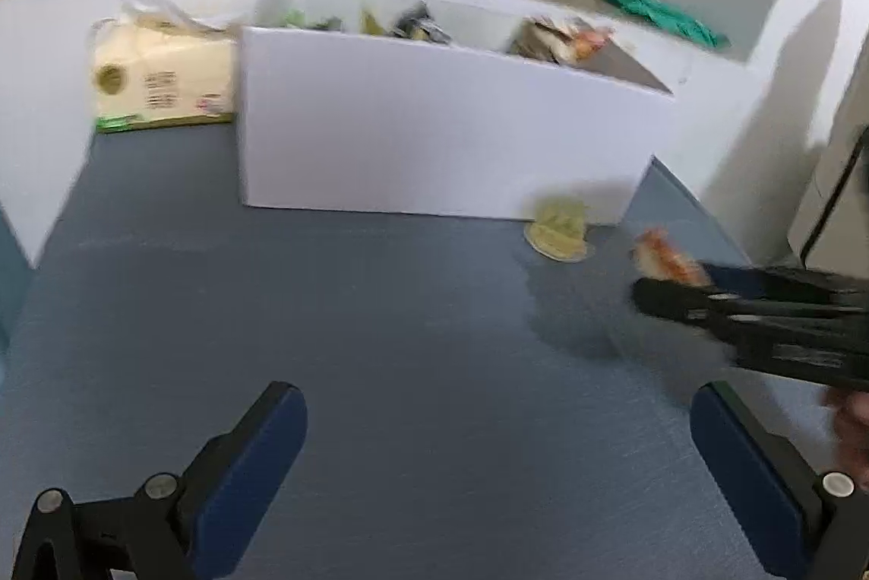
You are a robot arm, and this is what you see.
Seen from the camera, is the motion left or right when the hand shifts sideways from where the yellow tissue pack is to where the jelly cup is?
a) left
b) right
b) right

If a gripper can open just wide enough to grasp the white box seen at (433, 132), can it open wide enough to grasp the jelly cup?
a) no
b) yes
b) yes

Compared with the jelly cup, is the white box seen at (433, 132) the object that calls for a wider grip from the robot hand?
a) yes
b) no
a) yes

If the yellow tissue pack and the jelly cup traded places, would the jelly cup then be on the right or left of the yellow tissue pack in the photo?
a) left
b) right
a) left

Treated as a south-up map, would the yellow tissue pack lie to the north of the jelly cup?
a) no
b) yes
a) no

